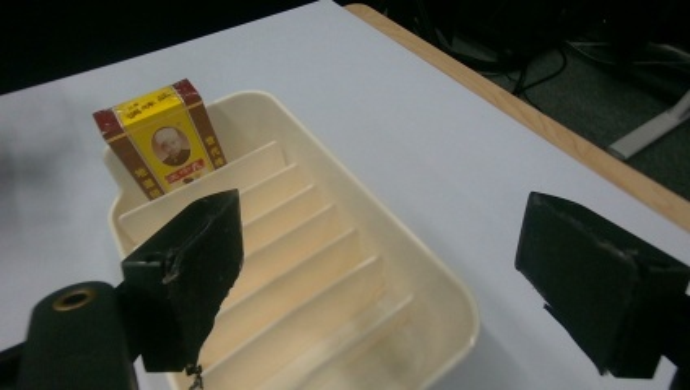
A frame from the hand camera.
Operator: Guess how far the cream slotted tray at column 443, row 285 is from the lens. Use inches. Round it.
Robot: Looks like 7 in.
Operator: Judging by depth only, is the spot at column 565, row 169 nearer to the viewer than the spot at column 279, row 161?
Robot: No.
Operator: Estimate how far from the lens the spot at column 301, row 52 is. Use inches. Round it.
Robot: Maybe 19 in.
